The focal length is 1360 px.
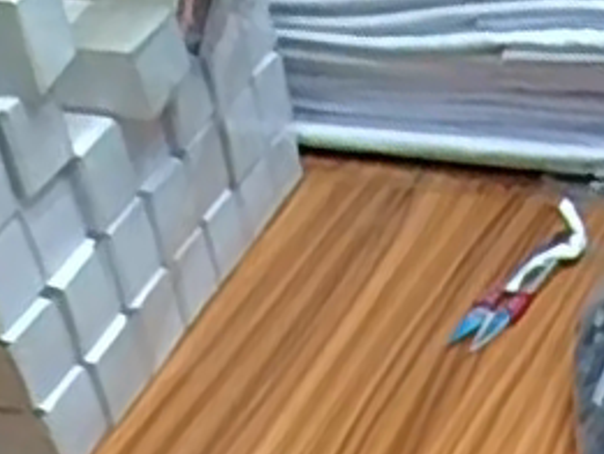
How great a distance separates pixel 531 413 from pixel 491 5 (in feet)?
0.81

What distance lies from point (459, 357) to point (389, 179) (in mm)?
176

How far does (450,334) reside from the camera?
27.99 inches

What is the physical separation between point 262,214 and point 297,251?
1.35 inches

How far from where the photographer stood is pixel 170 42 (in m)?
0.69

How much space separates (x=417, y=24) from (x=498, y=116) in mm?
77

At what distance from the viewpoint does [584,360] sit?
0.62 metres

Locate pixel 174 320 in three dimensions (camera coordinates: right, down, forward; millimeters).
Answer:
(-66, 50, 742)

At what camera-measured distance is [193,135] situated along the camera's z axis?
737 millimetres

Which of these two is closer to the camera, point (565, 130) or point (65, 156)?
point (65, 156)

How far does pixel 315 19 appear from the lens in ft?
2.68

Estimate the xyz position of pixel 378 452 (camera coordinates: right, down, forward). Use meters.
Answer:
(0.036, 0.107, 0.645)

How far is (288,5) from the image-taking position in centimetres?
81.5

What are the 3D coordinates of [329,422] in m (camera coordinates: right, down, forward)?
(0.014, 0.096, 0.668)

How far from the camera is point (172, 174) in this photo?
0.72 m

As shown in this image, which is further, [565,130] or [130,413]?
[565,130]

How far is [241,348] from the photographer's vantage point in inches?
28.64

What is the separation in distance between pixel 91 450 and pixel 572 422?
232 mm

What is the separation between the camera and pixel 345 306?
2.435 feet

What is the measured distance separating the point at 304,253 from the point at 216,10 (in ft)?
0.48
